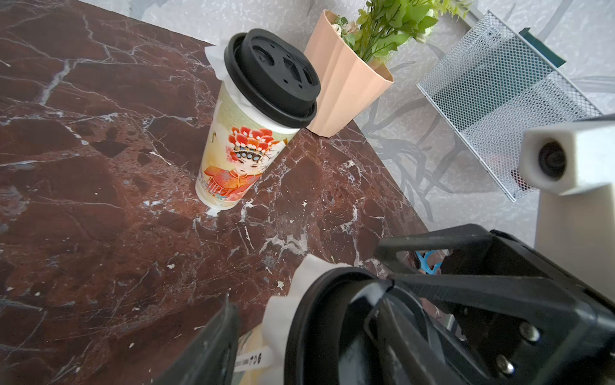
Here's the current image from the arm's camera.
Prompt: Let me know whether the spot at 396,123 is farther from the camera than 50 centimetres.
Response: Yes

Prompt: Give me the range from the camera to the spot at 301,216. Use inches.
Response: 14.4 inches

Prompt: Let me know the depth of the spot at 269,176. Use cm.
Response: 37.1 centimetres

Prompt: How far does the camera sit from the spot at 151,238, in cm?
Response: 22.6 centimetres

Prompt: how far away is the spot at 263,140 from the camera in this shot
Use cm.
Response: 19.2 centimetres

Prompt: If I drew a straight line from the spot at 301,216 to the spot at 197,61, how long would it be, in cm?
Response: 34.5 centimetres

